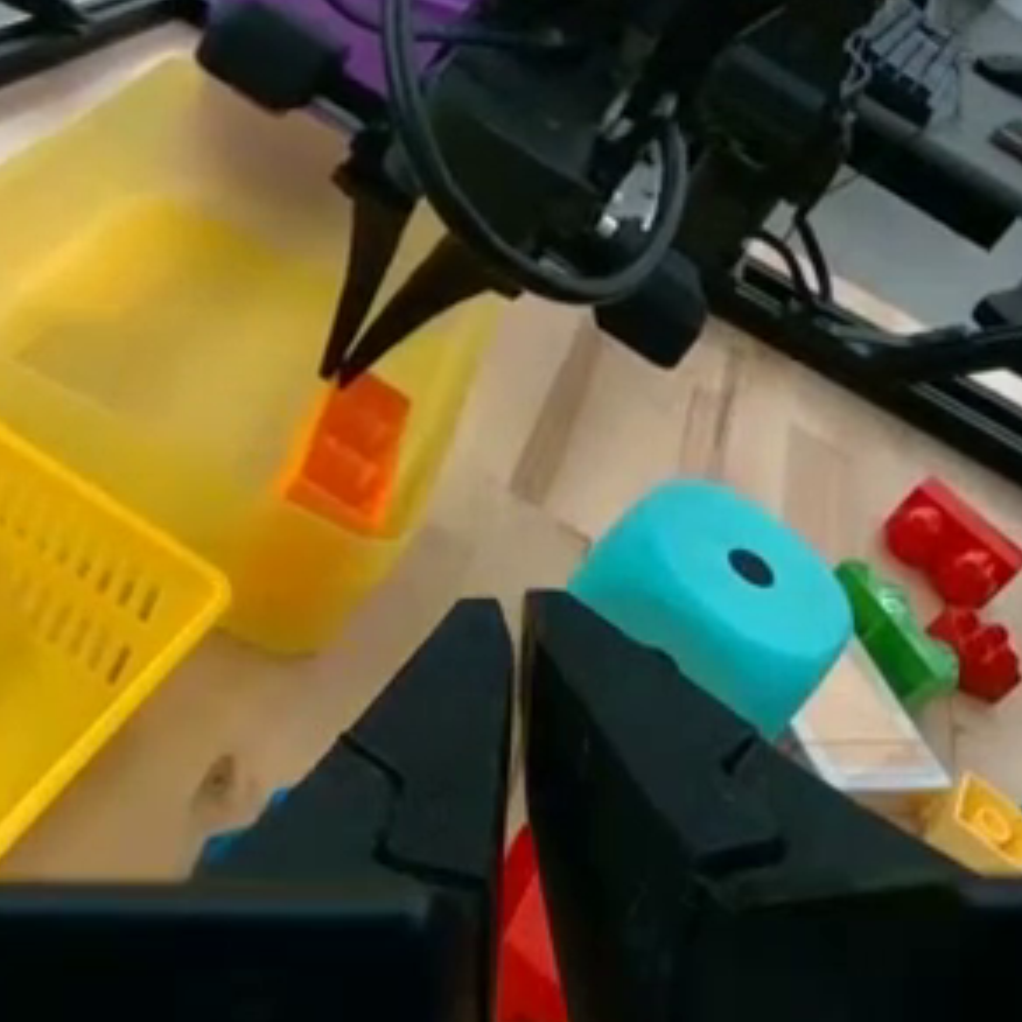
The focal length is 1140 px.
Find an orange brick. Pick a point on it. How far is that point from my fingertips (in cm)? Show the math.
Where the fingertips would meet: at (513, 641), depth ≈ 11.0 cm
Orange brick: at (344, 456), depth ≈ 37.3 cm
Forward = object depth - fingertip depth = 37.3 - 11.0 = 26.3 cm
Right of the fingertips ≈ -3.1 cm
Down from the fingertips ≈ -1.4 cm
Total distance = √(forward² + right² + down²) = √(26.3² + (-3.1)² + (-1.4)²) = 26.5 cm
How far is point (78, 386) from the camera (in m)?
0.430
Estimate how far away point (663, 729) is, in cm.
7.5
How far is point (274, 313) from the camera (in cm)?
52.1
